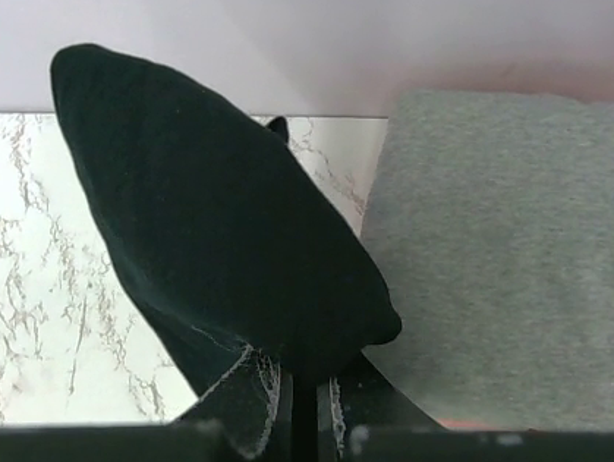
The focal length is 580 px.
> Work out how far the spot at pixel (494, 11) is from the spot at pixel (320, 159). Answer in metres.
0.211 meters
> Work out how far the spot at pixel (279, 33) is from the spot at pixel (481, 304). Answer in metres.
0.248 meters
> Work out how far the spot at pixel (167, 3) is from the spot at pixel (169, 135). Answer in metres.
0.299 meters
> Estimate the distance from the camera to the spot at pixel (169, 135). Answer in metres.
0.156 meters
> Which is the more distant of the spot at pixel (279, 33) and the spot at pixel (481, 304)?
The spot at pixel (279, 33)
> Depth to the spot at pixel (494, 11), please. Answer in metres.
0.391 meters
